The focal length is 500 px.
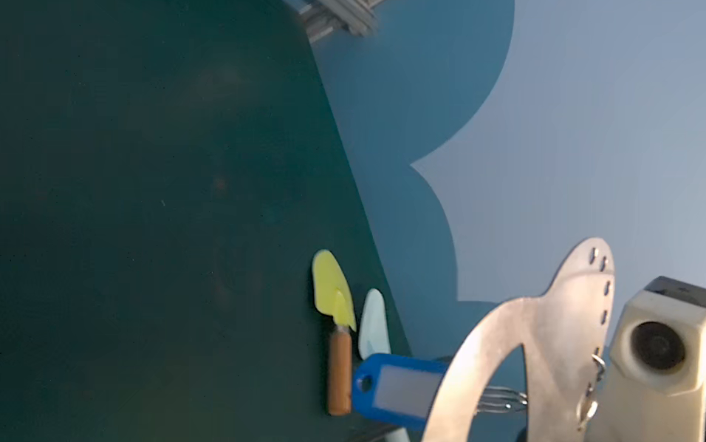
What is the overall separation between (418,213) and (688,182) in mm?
380

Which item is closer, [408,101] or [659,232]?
[659,232]

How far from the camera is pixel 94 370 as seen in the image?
1.095ft

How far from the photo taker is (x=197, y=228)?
0.45 m

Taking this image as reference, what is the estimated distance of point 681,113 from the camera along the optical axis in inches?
23.50

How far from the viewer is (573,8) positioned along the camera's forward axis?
0.66 meters

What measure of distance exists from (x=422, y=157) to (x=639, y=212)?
1.051 ft

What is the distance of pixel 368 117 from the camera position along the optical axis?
78.2cm

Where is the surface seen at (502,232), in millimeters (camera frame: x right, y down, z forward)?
(223, 18, 702)

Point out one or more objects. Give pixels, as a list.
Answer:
- blue tag (399, 389)

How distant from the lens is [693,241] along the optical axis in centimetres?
59.4

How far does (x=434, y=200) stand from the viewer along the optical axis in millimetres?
743

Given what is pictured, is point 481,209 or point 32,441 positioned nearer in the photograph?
point 32,441

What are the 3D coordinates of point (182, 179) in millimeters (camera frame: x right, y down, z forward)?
(-137, -31, 450)

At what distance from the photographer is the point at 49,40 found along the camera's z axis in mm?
392

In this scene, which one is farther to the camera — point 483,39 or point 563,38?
point 483,39

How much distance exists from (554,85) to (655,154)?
0.17 meters

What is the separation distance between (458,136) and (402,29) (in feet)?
0.58
